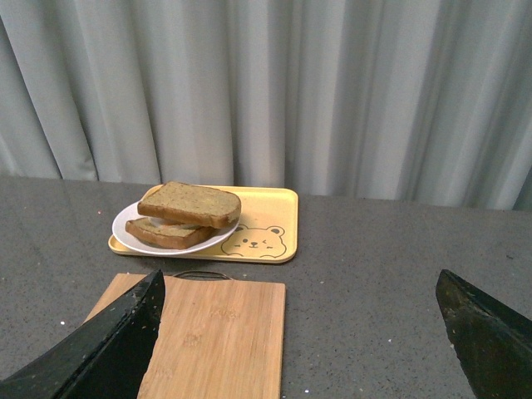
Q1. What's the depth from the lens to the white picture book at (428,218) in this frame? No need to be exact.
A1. not in view

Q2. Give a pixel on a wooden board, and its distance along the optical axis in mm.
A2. (213,332), 380 mm

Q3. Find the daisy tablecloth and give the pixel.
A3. not in view

